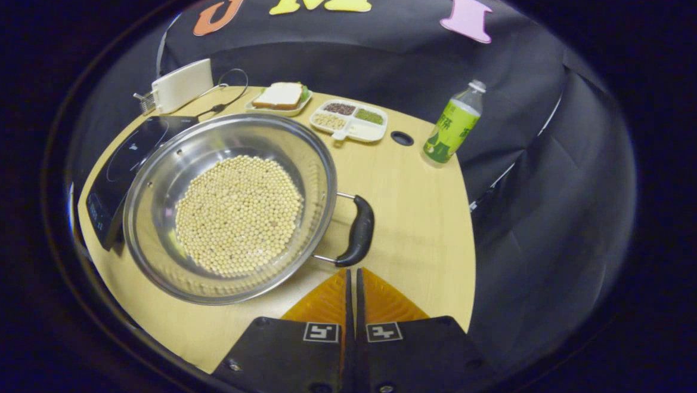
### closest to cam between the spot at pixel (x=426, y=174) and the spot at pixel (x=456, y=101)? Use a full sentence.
Measured from the camera, the closer of the spot at pixel (x=426, y=174) and the spot at pixel (x=456, y=101) is the spot at pixel (x=456, y=101).

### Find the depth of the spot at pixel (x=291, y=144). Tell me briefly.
The spot at pixel (x=291, y=144) sits 24.8 cm from the camera.

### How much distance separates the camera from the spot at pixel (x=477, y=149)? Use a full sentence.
From where the picture was taken, the spot at pixel (x=477, y=149) is about 61.0 cm away.

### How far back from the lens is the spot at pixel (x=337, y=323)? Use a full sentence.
Measured from the camera, the spot at pixel (x=337, y=323) is 7.4 cm away.

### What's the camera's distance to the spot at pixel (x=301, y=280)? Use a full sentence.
The range from the camera to the spot at pixel (x=301, y=280) is 19.5 cm.

